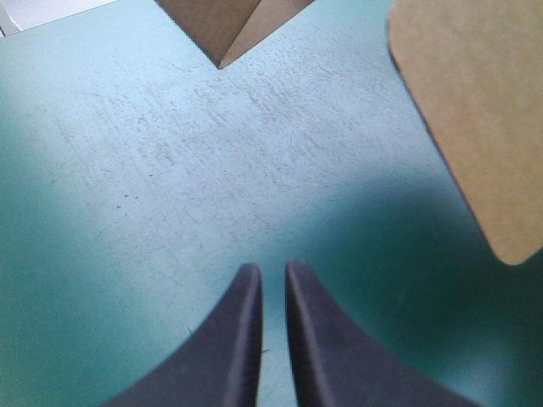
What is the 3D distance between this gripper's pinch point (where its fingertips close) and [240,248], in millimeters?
212

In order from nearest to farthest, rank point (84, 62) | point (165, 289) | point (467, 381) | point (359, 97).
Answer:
point (467, 381) → point (165, 289) → point (359, 97) → point (84, 62)

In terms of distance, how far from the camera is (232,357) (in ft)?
0.237

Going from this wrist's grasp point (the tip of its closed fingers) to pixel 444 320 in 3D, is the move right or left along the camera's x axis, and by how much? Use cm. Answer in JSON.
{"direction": "right", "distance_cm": 11.4}

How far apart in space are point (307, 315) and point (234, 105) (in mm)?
397

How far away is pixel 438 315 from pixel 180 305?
17.6 centimetres

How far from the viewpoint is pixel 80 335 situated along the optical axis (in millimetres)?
292

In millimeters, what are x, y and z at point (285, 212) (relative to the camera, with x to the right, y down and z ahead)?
(14, 25, 352)

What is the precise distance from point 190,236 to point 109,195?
9.5 centimetres

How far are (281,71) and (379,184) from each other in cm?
21.0

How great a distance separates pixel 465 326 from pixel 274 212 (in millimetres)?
160

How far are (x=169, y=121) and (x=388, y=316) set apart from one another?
0.977 ft

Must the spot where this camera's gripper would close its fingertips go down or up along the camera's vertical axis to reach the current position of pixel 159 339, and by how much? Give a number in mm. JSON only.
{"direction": "down", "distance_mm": 74}

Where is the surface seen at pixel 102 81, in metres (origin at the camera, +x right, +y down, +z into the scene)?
(-0.205, -0.125, 0.521)

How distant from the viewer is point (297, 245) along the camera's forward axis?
0.328m

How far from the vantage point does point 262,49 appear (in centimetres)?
54.4

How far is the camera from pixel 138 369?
10.71 inches

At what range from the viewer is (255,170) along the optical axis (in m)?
0.390

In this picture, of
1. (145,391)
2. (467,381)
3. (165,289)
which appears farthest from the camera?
(165,289)

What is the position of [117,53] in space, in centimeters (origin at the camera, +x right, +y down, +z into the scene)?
(-20.3, -17.4, 56.8)

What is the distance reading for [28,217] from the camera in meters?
0.373

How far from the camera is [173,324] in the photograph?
0.291 meters

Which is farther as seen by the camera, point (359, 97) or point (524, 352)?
point (359, 97)

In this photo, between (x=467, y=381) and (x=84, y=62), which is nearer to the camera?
(x=467, y=381)

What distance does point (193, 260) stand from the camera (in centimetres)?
32.6

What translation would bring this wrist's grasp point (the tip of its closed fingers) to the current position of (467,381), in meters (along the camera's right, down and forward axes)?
(0.117, 0.087, 0.132)
